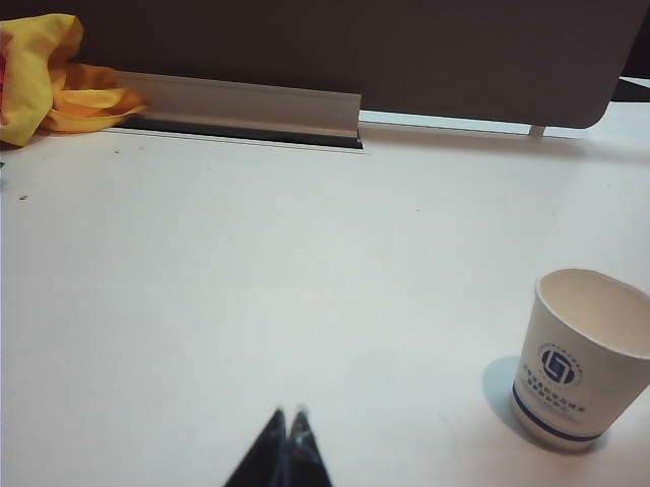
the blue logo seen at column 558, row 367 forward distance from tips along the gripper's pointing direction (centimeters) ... 11.6
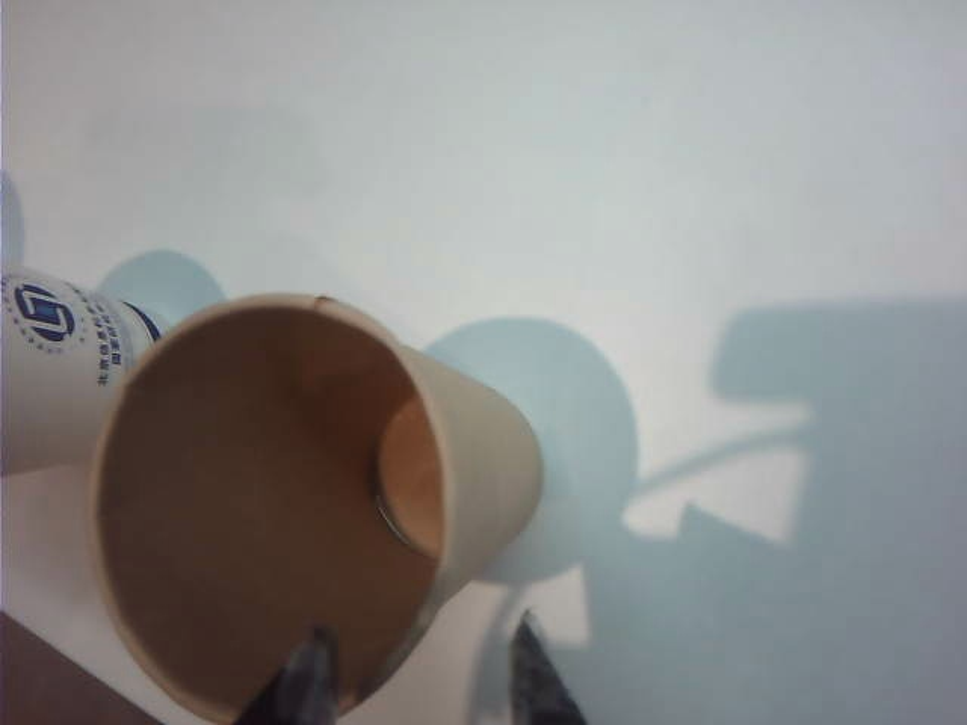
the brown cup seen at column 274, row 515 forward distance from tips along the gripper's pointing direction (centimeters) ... 6.0
